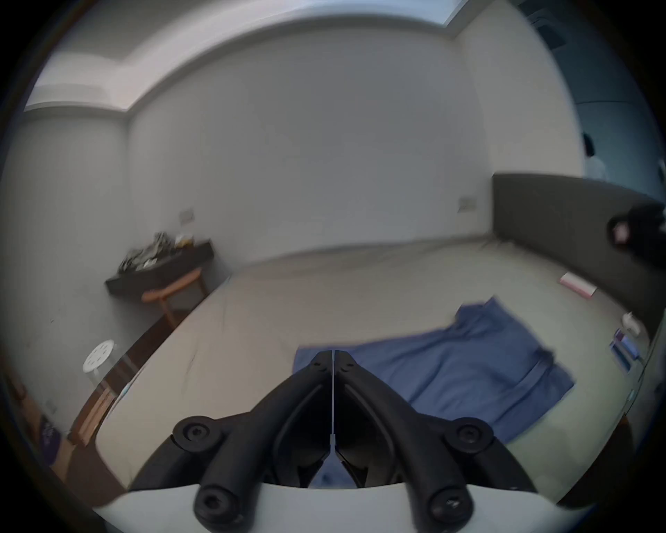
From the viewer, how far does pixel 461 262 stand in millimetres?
888

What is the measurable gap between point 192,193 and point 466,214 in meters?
2.120

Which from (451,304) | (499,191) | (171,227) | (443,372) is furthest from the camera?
(171,227)

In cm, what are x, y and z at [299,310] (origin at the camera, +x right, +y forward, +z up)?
(-12.4, 71.1, -15.8)

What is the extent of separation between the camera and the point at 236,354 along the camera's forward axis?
50.9cm

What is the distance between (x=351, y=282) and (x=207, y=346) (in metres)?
0.629

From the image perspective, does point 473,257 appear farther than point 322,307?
Yes

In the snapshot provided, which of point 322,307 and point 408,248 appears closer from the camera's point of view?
point 322,307

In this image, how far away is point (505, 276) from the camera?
68.3 centimetres

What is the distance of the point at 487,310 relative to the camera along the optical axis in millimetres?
474

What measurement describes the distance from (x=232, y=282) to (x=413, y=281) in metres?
0.971

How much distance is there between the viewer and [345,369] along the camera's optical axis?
8.8 cm

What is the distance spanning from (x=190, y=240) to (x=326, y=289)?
113.3 centimetres

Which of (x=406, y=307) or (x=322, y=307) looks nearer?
(x=406, y=307)

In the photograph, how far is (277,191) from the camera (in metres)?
1.228

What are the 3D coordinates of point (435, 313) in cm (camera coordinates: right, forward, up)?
(32.8, 57.1, -14.9)

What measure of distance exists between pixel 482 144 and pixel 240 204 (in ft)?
6.241

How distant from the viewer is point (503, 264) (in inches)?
30.56

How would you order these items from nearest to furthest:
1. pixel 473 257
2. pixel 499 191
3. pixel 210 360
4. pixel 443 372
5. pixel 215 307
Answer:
pixel 443 372
pixel 210 360
pixel 215 307
pixel 473 257
pixel 499 191

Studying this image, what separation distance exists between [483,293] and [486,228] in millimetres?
1051

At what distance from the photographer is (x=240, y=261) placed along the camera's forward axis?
1.421m

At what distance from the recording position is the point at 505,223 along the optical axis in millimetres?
1063

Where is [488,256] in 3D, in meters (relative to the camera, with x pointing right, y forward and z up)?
(0.887, 0.904, 0.063)
